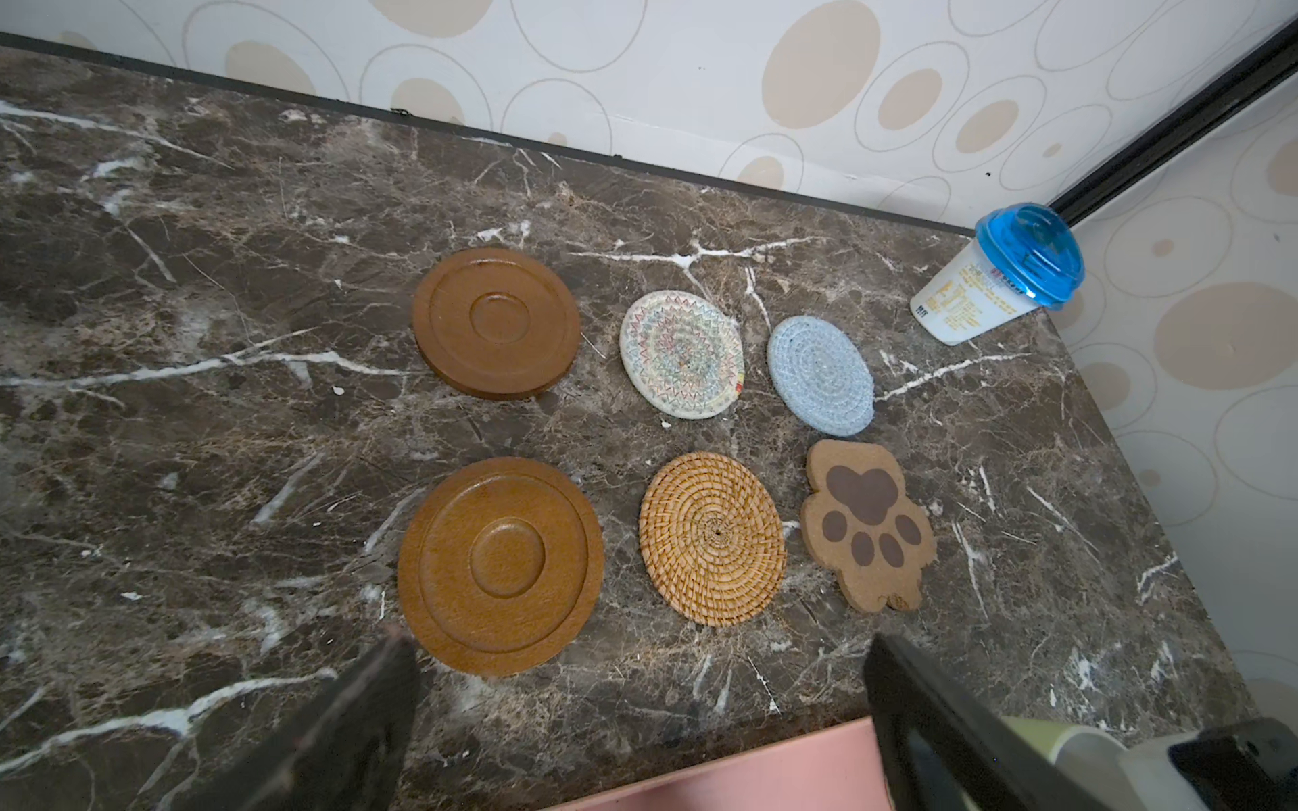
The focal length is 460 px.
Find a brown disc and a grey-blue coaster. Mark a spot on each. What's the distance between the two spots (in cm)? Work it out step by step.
Brown disc: at (502, 547), depth ≈ 26.0 cm
Grey-blue coaster: at (822, 378), depth ≈ 38.8 cm
Gap in the image plane ≈ 25.2 cm
Depth gap = 38.8 - 26.0 = 12.8 cm
Total distance = √(gap in the image plane² + depth gap²) = √(25.2² + 12.8²) = 28.3 cm
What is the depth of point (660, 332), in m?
0.353
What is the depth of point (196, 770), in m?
0.192
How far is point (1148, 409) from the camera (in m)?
0.533
